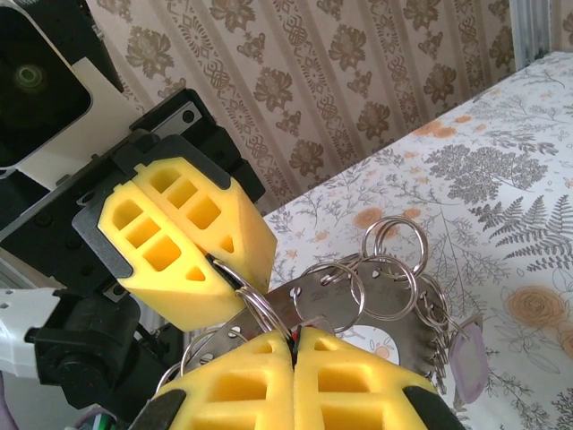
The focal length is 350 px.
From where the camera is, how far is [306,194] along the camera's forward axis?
22.84 inches

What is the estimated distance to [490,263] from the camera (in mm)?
328

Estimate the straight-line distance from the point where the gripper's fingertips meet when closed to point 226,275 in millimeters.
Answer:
29

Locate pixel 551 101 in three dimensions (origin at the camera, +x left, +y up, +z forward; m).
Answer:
(-0.365, 0.157, 0.479)

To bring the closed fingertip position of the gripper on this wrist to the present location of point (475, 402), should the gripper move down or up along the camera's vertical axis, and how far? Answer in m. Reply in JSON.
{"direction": "down", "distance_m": 0.099}

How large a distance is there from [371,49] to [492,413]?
21.51 inches

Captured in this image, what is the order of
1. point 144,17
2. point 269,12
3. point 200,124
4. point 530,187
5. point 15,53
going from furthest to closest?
point 269,12 > point 144,17 > point 530,187 > point 200,124 > point 15,53

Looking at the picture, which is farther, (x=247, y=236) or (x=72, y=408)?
(x=72, y=408)

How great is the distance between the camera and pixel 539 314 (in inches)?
10.78

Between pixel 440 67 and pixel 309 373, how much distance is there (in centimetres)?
69.6

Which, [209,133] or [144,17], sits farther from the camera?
[144,17]

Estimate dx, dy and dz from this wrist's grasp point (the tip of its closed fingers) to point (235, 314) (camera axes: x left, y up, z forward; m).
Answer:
(0.018, 0.004, 0.017)

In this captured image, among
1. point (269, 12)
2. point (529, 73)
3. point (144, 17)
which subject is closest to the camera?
point (144, 17)

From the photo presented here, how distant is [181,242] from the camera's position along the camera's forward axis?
113 millimetres

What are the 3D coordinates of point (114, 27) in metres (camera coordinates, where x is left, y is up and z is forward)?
(0.247, 0.264, 0.488)

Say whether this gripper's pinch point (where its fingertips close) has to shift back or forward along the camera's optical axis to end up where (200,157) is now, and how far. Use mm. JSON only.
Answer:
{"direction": "forward", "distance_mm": 36}

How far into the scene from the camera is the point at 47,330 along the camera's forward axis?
0.949ft

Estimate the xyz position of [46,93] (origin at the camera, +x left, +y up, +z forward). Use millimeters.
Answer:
(84, 42, 119)

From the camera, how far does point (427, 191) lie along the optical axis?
451 millimetres

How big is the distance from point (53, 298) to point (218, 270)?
0.291 m

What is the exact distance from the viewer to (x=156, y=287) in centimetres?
10.7

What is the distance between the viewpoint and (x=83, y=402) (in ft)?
1.000

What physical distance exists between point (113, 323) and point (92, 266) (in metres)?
0.190

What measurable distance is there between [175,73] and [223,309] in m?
0.514

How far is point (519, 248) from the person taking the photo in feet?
1.071

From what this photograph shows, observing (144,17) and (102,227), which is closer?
(102,227)

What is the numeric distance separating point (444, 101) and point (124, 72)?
564 mm
